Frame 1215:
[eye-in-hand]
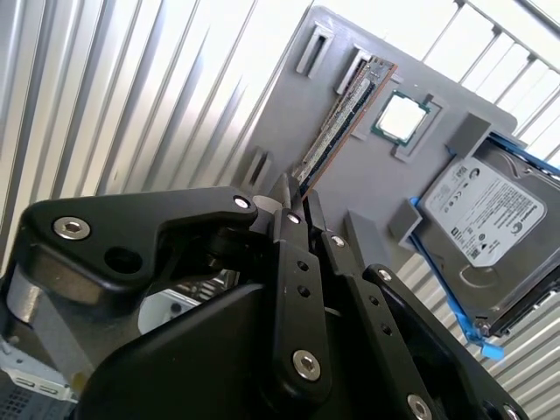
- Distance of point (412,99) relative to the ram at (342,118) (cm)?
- About 17.5cm.
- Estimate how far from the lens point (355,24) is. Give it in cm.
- About 27.0cm.
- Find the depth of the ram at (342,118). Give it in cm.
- About 14.0cm.
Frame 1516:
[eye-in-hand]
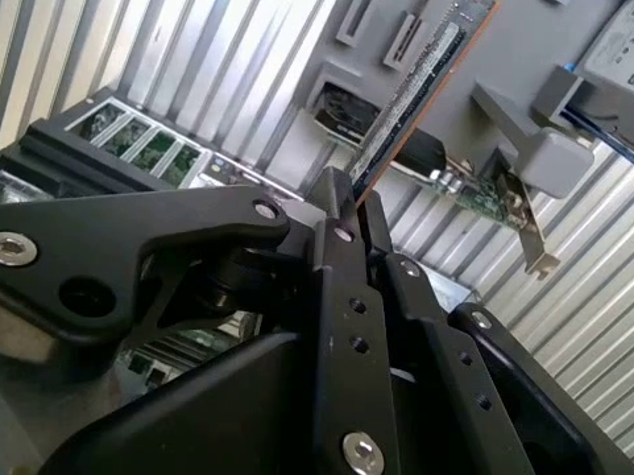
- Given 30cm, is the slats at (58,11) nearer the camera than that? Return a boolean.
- False
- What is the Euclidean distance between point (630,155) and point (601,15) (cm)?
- About 12.6cm.
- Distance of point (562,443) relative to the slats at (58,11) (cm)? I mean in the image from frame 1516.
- About 40.4cm.
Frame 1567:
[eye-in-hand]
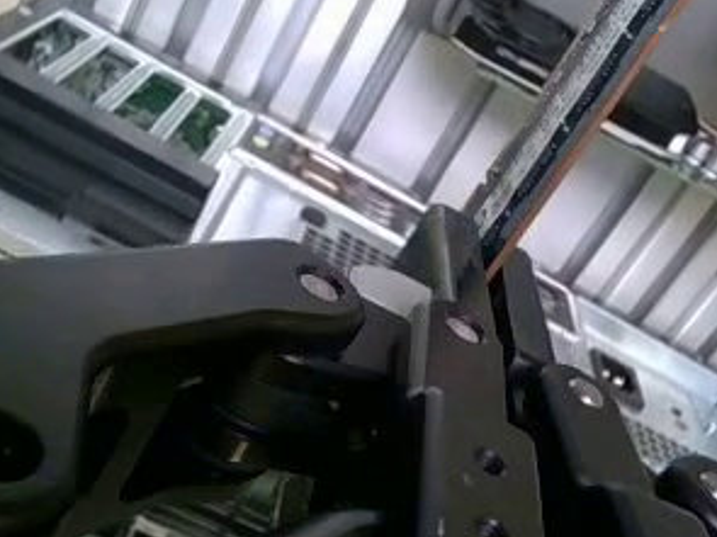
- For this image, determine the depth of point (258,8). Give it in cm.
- About 39.1cm.
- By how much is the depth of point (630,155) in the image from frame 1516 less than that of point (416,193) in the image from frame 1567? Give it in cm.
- 13.7cm.
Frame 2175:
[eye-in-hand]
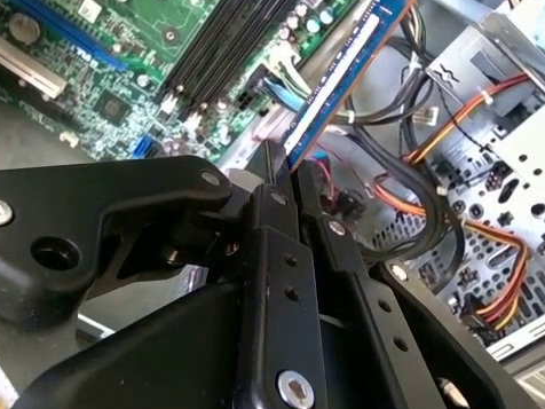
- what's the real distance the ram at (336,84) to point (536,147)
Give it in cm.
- About 9.3cm.
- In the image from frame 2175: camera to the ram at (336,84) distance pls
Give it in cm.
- About 14.7cm.
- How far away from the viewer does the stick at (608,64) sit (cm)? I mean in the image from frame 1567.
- About 13.2cm.
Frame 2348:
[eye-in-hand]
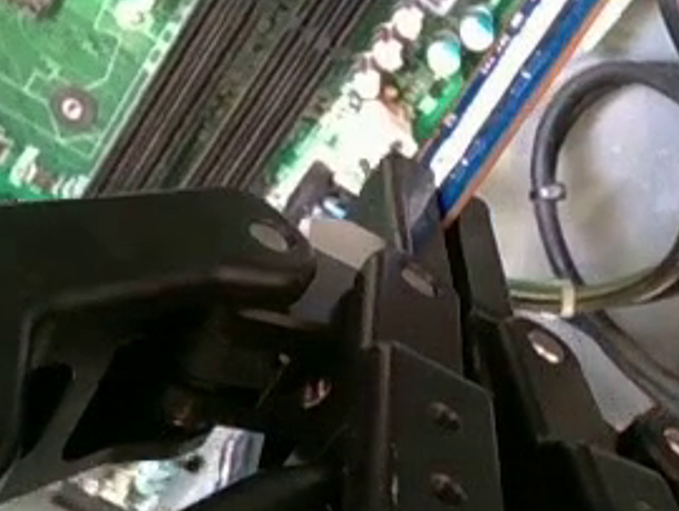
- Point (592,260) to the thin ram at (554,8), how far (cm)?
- About 15.4cm.
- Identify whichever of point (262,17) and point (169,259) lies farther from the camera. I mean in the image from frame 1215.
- Point (262,17).
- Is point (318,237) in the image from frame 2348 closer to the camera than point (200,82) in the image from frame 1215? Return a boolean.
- True
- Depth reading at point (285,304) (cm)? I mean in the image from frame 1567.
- About 10.1cm.
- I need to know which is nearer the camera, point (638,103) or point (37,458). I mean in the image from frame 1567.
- Point (37,458).
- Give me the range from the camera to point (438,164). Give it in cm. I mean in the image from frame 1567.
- About 41.2cm.
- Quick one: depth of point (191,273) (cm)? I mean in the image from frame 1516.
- About 10.0cm.
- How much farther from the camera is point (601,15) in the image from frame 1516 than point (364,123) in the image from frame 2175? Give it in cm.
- 5.7cm.
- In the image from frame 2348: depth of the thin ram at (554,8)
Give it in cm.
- About 14.3cm.
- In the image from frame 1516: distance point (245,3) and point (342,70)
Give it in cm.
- About 8.1cm.
